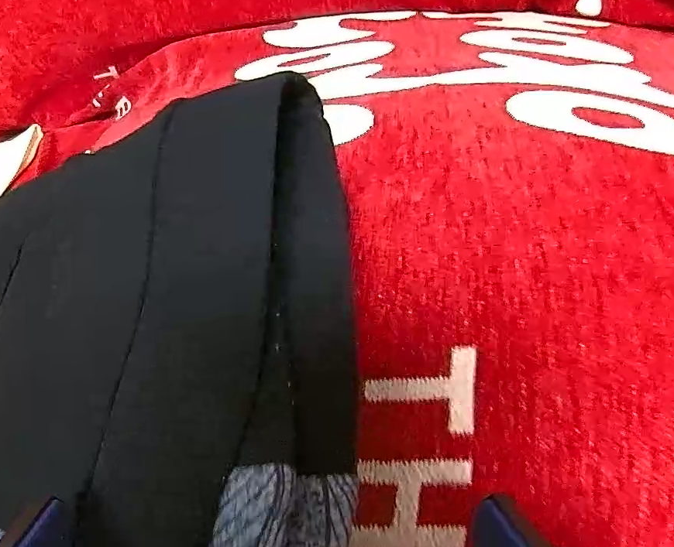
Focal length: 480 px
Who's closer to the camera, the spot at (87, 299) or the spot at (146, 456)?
spot at (146, 456)
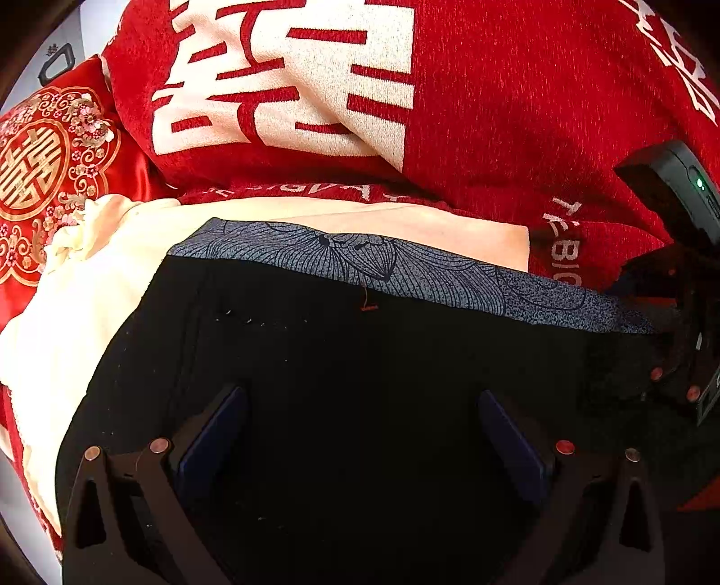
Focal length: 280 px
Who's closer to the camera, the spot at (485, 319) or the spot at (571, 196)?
spot at (485, 319)
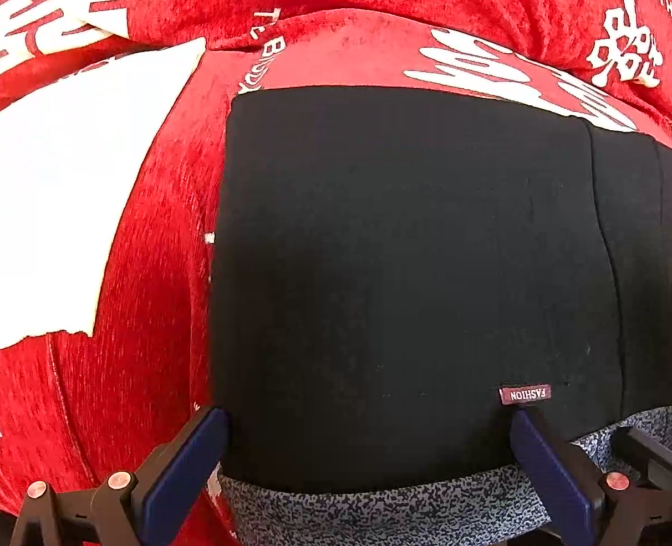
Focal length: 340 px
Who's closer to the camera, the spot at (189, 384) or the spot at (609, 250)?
spot at (609, 250)
